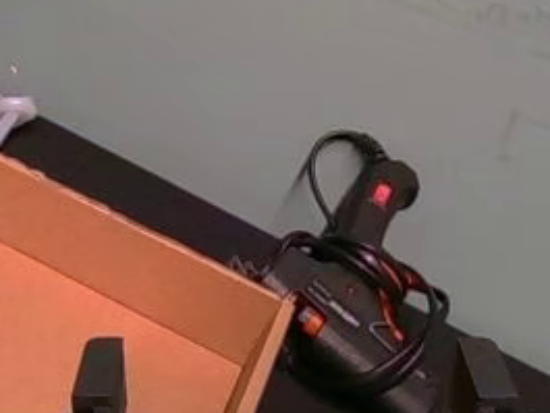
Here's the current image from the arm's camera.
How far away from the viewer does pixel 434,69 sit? Its depth is about 38.8cm.
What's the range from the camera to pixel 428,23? Depth: 38.0cm.
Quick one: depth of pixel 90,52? 43.8cm or so.
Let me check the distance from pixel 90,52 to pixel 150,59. Looks like 3.6cm.
